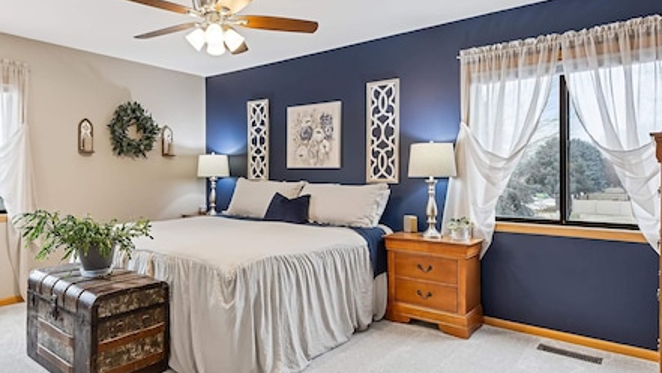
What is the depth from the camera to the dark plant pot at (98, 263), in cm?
291.0
